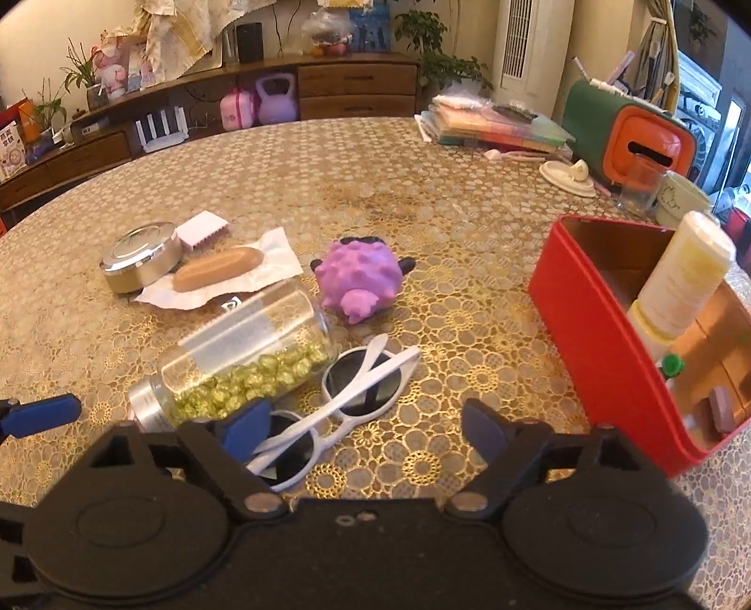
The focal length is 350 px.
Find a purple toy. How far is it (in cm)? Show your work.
Pixel: (361, 276)
Edge pixels: (336, 309), (379, 239)
Size in pixels = √((379 − 336)² + (309 − 239)²) = 82 px
Actual size ≈ 4.8 cm
Depth = focal length × actual size ÷ size in pixels = 350 × 4.8 ÷ 82 = 20.5 cm
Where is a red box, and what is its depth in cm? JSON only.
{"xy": [616, 265], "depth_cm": 24.5}
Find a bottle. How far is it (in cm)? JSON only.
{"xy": [661, 312], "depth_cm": 16.3}
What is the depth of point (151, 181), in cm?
37.5
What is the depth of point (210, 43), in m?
1.080
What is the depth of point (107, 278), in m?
0.223
